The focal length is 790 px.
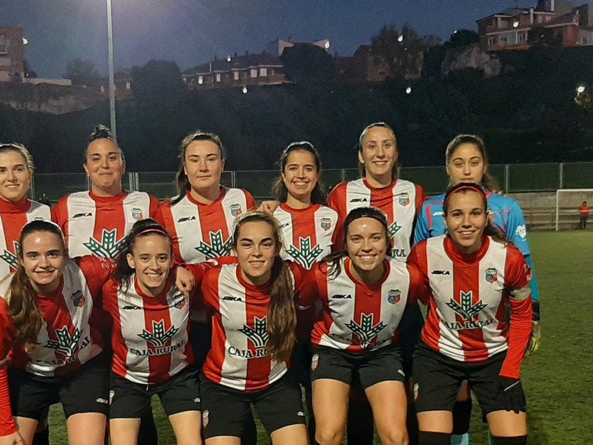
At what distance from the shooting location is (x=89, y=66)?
77.9 meters

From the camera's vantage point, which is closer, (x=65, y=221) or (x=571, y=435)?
(x=65, y=221)

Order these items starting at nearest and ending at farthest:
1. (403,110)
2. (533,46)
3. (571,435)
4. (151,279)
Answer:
(151,279) → (571,435) → (403,110) → (533,46)

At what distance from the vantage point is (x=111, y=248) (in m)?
4.14

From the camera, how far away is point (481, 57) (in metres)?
75.7

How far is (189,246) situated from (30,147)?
45.0 metres

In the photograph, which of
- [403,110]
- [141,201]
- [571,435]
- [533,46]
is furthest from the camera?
[533,46]

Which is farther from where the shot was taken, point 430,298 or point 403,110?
point 403,110

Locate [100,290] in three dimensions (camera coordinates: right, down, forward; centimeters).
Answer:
(-93, 32, 373)

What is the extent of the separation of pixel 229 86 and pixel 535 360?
73.5 meters

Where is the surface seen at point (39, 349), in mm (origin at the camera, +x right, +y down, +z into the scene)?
(-1140, 562, 3462)

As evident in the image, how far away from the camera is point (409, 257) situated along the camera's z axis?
12.9ft

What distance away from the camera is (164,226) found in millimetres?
4037

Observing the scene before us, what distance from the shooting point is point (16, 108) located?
208 feet

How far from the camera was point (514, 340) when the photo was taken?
365cm

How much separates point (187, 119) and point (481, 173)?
49.6 m

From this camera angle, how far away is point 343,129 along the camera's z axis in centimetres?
5472

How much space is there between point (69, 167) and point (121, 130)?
602 cm

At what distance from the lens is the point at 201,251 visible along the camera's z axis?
415cm

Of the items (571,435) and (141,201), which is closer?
(141,201)

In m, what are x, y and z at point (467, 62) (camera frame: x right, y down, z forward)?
(15.71, -14.51, 74.86)

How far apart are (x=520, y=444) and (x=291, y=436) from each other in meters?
1.02

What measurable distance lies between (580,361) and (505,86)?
6054 cm
